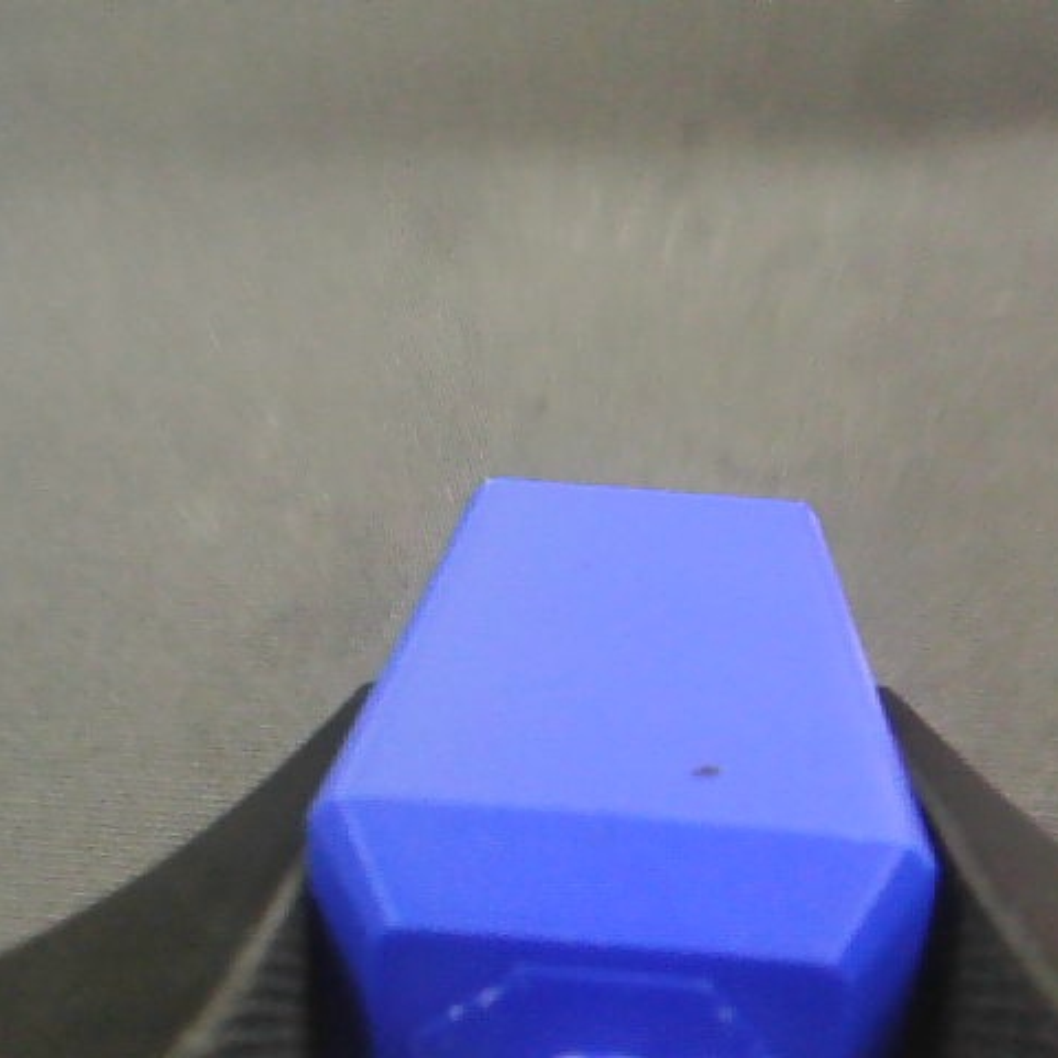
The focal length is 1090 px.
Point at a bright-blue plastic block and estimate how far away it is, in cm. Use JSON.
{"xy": [618, 827], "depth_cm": 8.0}
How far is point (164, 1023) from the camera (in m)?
0.06
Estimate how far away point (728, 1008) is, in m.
0.07
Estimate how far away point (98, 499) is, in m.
0.41
